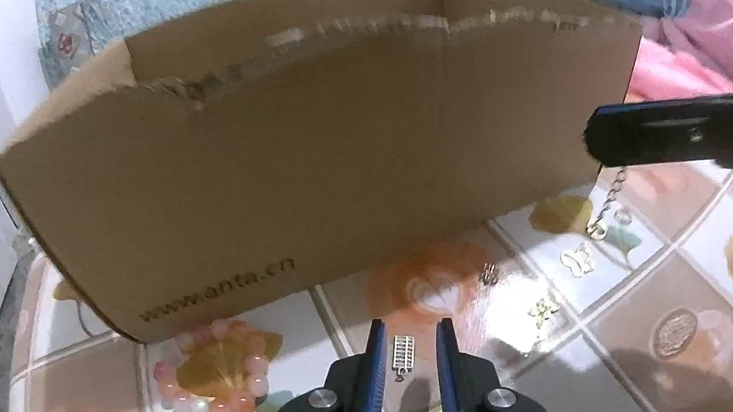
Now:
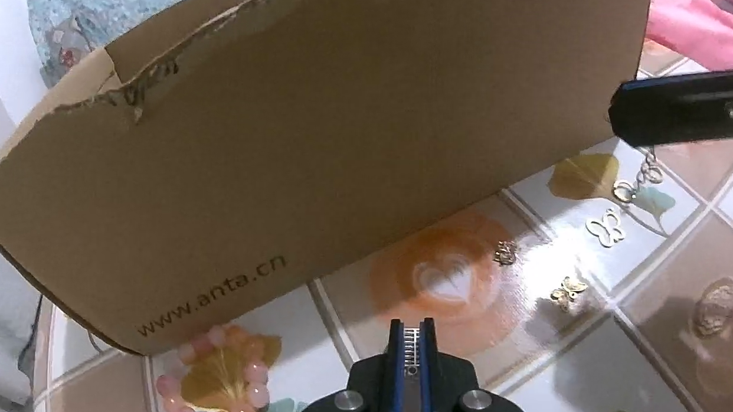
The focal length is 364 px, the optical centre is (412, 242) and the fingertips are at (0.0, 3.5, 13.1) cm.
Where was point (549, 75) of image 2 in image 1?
[539, 124]
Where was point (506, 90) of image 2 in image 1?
[501, 133]
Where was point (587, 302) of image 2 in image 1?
[559, 321]
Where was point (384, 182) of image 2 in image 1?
[390, 203]
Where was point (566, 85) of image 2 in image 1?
[552, 134]
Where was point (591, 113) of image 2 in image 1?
[571, 160]
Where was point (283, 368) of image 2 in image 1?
[283, 362]
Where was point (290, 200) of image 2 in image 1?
[308, 208]
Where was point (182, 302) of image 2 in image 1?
[189, 292]
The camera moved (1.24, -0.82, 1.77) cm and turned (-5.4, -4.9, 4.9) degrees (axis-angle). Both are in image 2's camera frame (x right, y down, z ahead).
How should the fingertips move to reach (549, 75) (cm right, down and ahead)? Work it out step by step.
Same point in image 1: (539, 124)
Lens distortion: too large to triangulate
Depth ≈ 13.0 cm
Right of the camera ≈ 5.6 cm
Down from the camera ≈ -6.9 cm
Offset = (right, down, depth) − fingertips = (5.6, -6.9, 13.0) − (0.0, 3.5, 13.1) = (5.6, -10.4, -0.1) cm
Would closing now pinch that exact spot? no
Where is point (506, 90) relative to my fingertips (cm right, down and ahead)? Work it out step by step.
Same point in image 1: (501, 133)
Lens distortion: too large to triangulate
Depth ≈ 12.6 cm
Right of the camera ≈ 3.6 cm
Down from the camera ≈ -5.8 cm
Offset = (right, down, depth) − fingertips = (3.6, -5.8, 12.6) − (0.0, 3.5, 13.1) = (3.6, -9.3, -0.5) cm
Would closing now pinch that exact spot? no
